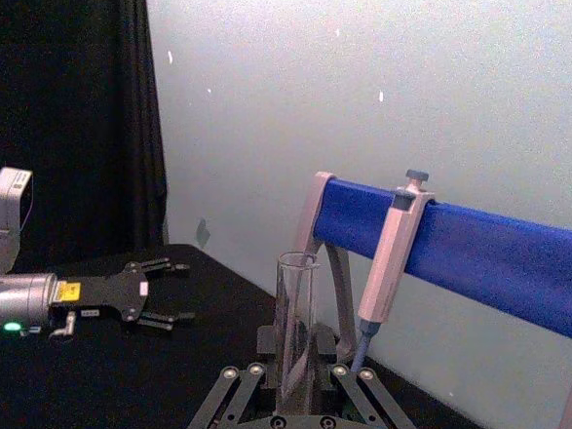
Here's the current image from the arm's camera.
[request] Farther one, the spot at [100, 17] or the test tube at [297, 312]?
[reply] spot at [100, 17]
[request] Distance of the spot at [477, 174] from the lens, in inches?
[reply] 16.0
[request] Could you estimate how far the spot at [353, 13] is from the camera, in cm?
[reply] 49.3
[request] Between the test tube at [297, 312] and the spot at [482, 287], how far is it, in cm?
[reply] 21.3
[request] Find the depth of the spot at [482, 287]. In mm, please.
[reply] 294
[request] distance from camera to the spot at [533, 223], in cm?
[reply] 27.9
